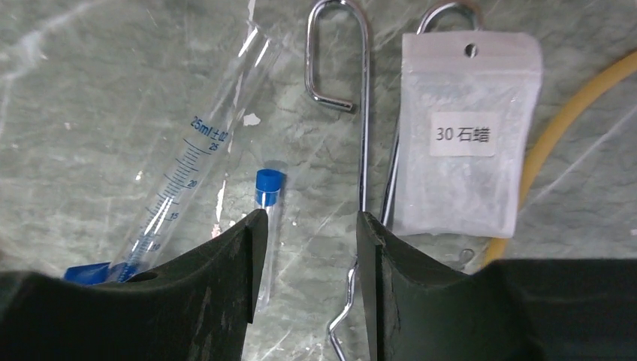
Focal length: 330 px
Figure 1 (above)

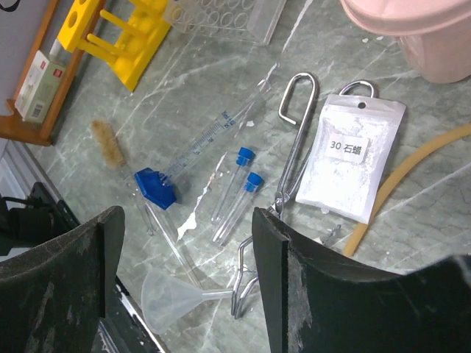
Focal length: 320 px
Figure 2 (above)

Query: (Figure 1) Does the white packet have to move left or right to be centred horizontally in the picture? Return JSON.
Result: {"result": "left"}
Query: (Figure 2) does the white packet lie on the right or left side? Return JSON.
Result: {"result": "right"}
